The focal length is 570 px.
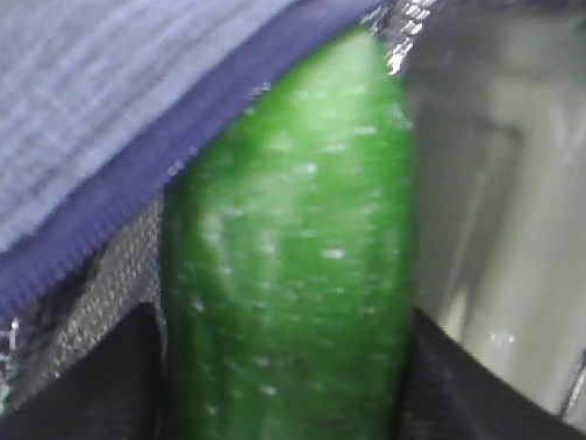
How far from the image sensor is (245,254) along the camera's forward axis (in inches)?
3.33

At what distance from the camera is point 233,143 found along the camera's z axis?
84 mm

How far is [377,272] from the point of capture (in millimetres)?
89

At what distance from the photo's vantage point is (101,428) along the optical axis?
0.080 m

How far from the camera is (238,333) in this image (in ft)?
0.284

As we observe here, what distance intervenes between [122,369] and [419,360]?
0.157ft

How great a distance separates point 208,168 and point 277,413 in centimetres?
4.0

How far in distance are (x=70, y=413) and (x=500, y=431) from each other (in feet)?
0.184

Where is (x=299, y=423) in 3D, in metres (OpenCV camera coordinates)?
(0.001, 0.032, 0.091)

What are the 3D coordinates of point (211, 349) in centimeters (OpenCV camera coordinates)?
(-1.3, 2.0, 8.9)

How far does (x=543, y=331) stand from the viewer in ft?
0.577

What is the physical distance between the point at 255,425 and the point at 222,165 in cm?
4.1

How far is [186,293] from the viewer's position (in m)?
0.089

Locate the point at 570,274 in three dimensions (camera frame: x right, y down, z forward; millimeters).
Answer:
(84, 16, 178)

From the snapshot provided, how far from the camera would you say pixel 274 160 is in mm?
83

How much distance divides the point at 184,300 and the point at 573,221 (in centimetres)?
13.6

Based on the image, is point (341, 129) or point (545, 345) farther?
point (545, 345)

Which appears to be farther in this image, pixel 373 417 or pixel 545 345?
pixel 545 345

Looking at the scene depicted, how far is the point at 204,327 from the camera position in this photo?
0.290 ft

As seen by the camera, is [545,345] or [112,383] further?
[545,345]
